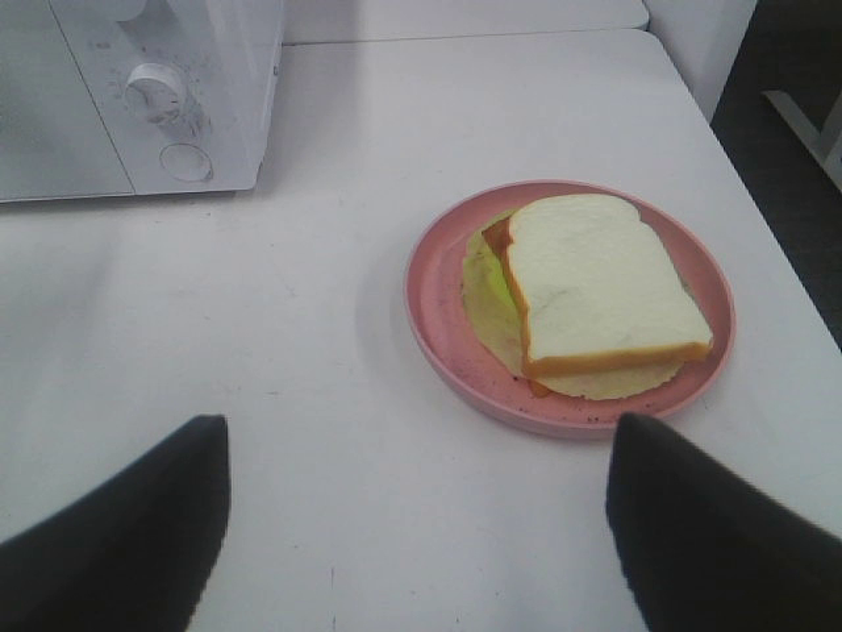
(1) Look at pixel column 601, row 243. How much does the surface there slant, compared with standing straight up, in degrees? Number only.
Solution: 90
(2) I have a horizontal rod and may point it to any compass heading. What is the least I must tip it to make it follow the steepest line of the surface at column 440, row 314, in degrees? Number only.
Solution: 1
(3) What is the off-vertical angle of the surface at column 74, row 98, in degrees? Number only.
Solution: 1
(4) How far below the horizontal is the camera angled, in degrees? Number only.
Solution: 52
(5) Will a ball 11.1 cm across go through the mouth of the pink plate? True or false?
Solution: true
